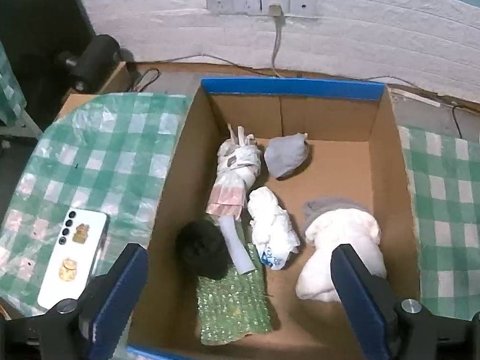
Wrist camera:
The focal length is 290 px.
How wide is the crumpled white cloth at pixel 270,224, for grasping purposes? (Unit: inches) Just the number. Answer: 1.8
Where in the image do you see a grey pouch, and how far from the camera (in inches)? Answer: 285,155, 13.6 inches
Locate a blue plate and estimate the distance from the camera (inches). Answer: Not visible.
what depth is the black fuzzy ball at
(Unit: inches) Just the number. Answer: 11.3
